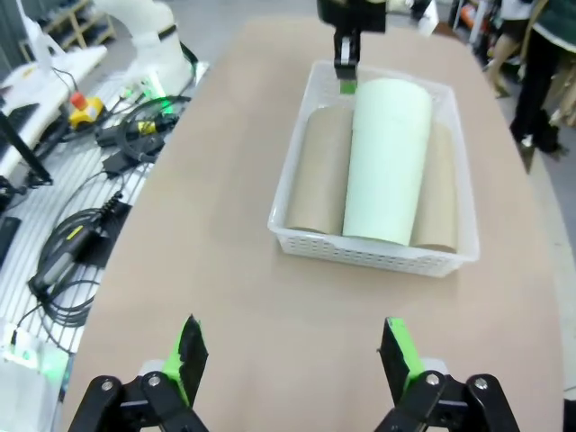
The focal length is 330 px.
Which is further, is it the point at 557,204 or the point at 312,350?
the point at 557,204

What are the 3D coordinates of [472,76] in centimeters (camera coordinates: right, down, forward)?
(39.3, -32.9, 58.9)

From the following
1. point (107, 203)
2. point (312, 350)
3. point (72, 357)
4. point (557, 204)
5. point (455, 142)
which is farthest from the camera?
point (557, 204)

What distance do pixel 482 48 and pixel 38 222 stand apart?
3.172 meters

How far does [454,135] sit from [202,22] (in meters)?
2.858

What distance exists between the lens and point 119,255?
375 millimetres

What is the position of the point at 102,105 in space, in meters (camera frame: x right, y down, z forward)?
(-0.497, -0.314, 0.712)

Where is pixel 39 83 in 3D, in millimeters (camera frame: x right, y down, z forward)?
(-864, -486, 793)

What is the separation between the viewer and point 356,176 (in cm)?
30.5

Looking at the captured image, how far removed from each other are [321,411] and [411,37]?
0.799 meters

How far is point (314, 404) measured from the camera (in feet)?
0.936

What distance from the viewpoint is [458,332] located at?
0.317m

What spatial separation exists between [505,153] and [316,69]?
343mm

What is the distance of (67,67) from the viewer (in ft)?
2.699

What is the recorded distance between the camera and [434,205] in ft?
1.047

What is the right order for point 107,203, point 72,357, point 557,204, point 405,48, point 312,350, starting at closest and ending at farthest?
point 312,350, point 72,357, point 107,203, point 405,48, point 557,204

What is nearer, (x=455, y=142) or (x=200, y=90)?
(x=455, y=142)

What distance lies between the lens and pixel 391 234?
280 millimetres

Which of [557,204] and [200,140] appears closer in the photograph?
[200,140]

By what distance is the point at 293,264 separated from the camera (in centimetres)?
36.8

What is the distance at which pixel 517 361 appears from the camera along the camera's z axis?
0.291 meters

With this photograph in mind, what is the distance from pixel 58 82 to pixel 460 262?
1.144 metres

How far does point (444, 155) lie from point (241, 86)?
14.94 inches
